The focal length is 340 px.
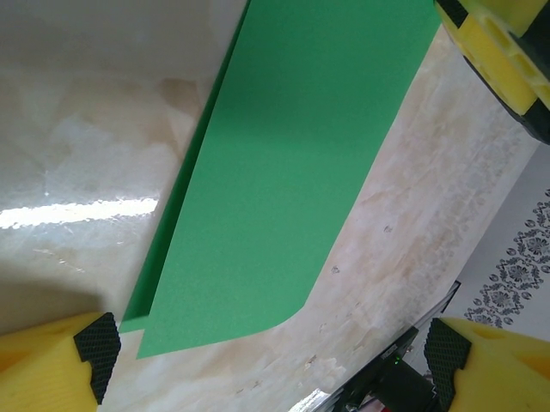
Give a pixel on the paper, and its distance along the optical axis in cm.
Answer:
[291,172], 12.2 cm

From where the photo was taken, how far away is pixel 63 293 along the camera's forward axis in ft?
0.274

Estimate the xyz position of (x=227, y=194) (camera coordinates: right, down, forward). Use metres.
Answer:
(-0.013, -0.005, 0.106)

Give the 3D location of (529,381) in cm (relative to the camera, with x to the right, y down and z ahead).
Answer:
(4.7, 3.1, 6.0)

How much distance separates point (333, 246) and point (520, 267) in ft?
1.915

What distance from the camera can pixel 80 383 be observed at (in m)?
0.079

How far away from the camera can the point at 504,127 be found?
0.303m

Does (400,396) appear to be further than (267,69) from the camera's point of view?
Yes

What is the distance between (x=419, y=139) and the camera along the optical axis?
0.188m

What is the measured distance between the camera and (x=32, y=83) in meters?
0.059

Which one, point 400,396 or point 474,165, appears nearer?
point 474,165

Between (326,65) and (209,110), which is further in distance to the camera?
(326,65)

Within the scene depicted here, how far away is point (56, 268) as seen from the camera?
0.079 metres

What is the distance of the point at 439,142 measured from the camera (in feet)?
0.690

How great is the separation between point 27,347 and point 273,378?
0.170m

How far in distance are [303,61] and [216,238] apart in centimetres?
6.2

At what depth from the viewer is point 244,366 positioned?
175mm
